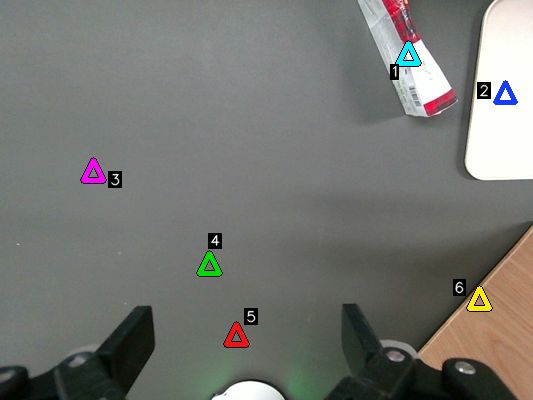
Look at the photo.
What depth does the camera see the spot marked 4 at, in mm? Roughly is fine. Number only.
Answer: 615
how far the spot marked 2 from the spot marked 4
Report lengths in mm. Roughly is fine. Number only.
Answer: 562
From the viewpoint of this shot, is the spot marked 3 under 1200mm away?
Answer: Yep
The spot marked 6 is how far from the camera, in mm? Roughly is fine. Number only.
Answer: 550
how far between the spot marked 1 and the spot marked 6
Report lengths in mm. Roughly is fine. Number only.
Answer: 426
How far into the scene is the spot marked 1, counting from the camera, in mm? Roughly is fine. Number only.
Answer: 392
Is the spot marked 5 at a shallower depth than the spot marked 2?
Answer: Nope
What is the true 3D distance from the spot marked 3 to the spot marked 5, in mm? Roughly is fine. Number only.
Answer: 418
